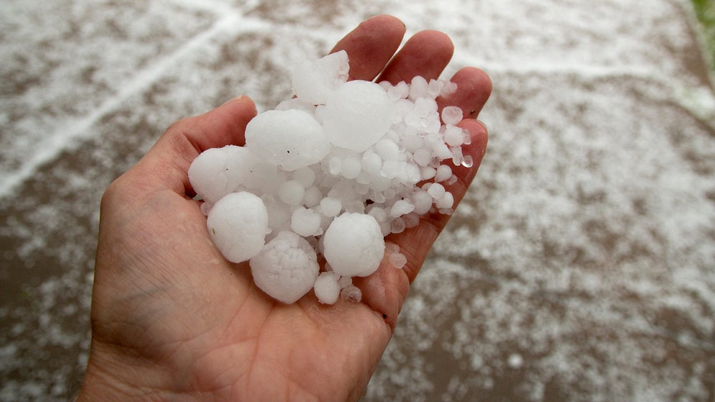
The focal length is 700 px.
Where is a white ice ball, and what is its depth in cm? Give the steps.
Location: (227, 173)
Endpoints: (189, 177), (274, 167)
Span in pixels = sqrt((274 - 189)**2 + (177 - 167)**2) = 86 px
Physical span ~ 2.9 cm
Distance from the camera = focal length * physical span / span in pixels = 700 * 2.9 / 86 = 23.6 cm
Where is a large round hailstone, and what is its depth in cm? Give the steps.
Location: (286, 138)
Endpoints: (246, 130), (329, 146)
Span in pixels = sqrt((329 - 246)**2 + (146 - 130)**2) = 85 px
Physical span ~ 2.8 cm
Distance from the camera = focal length * physical span / span in pixels = 700 * 2.8 / 85 = 23.1 cm
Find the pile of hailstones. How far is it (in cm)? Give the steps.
Location: (330, 180)
Endpoints: (221, 250), (454, 89)
Span in pixels = sqrt((454 - 221)**2 + (250 - 89)**2) = 283 px
Physical span ~ 9.6 cm
Distance from the camera = focal length * physical span / span in pixels = 700 * 9.6 / 283 = 23.7 cm
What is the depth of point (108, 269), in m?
0.211
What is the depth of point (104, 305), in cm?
20.9
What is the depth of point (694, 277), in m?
0.341
